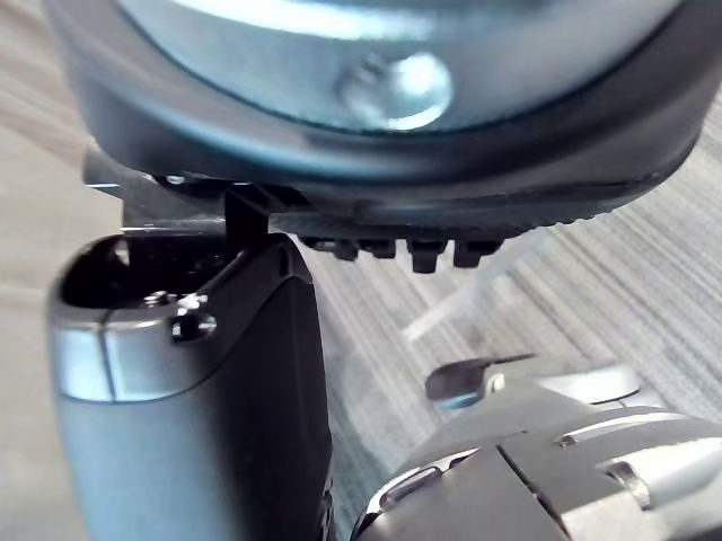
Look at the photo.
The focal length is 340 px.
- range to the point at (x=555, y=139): 5.5 cm
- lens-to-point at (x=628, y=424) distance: 7.8 cm
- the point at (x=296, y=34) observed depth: 4.5 cm
